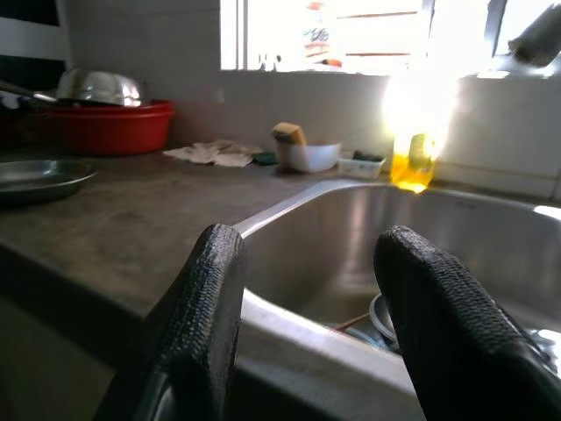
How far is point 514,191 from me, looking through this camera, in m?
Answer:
Maybe 0.623m.
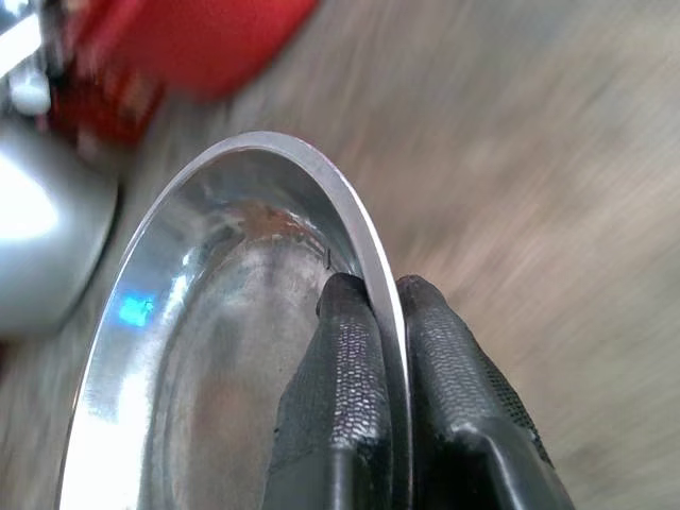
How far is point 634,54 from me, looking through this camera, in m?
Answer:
Maybe 0.125m.
